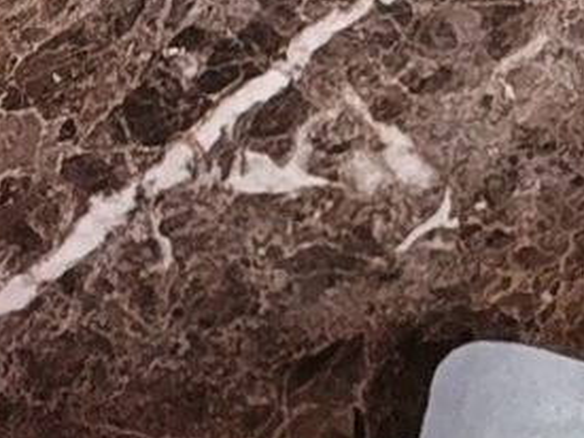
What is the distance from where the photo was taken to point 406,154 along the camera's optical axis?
0.513 ft

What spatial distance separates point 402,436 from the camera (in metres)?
0.147

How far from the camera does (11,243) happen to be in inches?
5.60

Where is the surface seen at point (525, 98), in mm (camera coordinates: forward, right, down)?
(162, 54, -28)

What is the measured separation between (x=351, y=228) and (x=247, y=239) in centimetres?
2.2

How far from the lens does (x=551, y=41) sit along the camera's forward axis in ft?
0.544

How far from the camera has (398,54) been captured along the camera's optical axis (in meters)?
0.160

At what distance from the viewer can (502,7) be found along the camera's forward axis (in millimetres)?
165

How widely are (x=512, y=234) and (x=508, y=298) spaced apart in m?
0.014

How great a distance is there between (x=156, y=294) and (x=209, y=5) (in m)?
0.063

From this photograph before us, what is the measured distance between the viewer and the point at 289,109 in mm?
154

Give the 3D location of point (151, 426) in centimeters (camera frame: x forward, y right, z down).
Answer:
(14.1, -2.8, 4.1)

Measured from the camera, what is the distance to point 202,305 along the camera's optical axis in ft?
0.478

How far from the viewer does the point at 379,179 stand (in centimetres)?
15.5

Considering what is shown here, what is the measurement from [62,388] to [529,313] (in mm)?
100

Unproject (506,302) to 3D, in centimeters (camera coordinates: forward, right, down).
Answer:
(15.4, 4.6, 1.9)

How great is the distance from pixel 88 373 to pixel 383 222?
69mm

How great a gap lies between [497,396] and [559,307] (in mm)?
29
